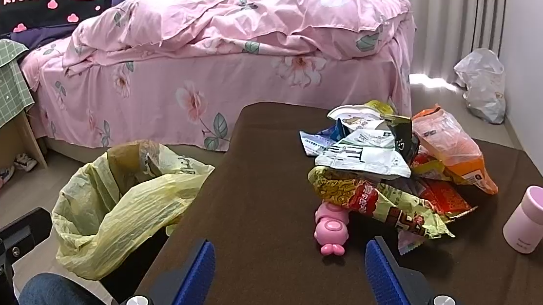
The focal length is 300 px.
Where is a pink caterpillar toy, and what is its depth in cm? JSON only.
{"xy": [331, 218], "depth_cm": 28.8}
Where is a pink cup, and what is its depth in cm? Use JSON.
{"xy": [526, 227], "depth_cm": 26.1}
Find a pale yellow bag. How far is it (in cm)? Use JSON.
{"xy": [136, 189], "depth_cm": 31.5}
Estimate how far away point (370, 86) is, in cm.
56.9
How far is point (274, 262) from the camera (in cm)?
26.9
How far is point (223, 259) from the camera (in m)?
0.267
